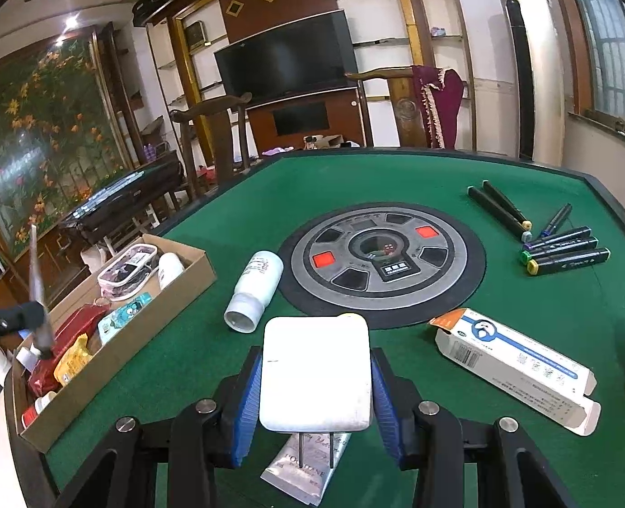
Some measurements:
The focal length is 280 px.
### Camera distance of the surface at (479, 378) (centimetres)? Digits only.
14.8

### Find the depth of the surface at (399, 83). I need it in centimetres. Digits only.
97.4

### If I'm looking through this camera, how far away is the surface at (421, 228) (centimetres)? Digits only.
31.3

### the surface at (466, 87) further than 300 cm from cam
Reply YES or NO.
NO

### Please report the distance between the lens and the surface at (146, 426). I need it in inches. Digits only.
2.5

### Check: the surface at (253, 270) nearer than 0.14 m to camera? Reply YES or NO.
NO

